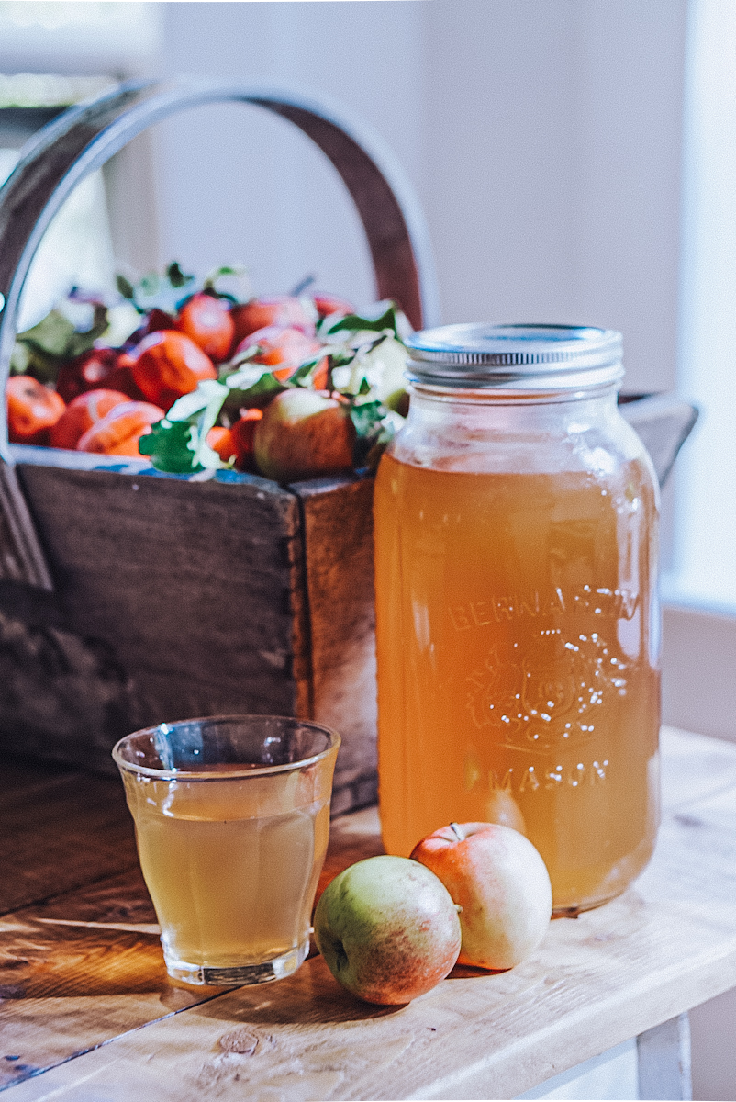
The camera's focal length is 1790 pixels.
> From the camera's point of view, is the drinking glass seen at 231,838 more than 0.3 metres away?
yes
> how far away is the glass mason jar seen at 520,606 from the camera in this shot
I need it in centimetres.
71.4
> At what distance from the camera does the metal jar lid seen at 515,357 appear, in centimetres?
68.8
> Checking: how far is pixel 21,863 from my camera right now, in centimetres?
79.6
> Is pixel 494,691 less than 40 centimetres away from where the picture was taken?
no
